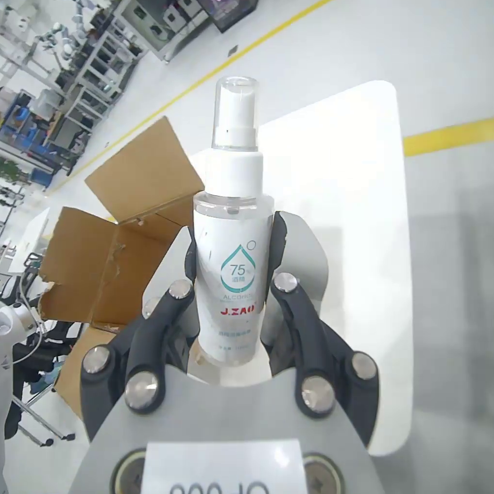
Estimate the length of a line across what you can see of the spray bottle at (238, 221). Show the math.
Physical size ≈ 3.6 cm
Opposite edges: (194, 221), (272, 221)
Size in the image = 272 - 194 = 78 px
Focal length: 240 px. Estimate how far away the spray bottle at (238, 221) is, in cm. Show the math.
Depth = focal length * physical size / size in the image = 240 * 3.6 / 78 = 11.1 cm
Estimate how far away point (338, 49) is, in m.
1.352
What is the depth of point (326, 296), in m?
0.353
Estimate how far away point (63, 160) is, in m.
4.557
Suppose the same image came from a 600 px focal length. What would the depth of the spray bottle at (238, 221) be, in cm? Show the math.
Depth = focal length * physical size / size in the image = 600 * 3.6 / 78 = 27.7 cm
